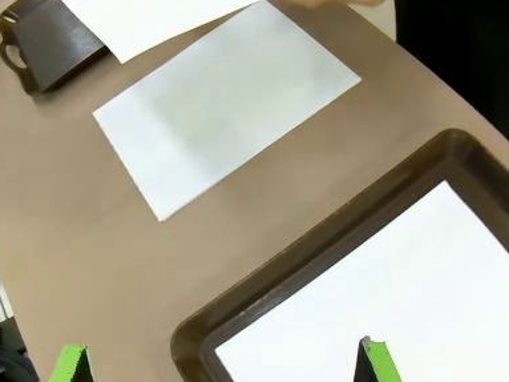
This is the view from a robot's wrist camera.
One statement says the white paper at (433, 288) is right of the image centre; another says it is left. Which should be rejected, the second or the first? Answer: the second
Suppose the white paper at (433, 288) gets bumped rightward in the photo. Does that move it toward the centre? Answer: no
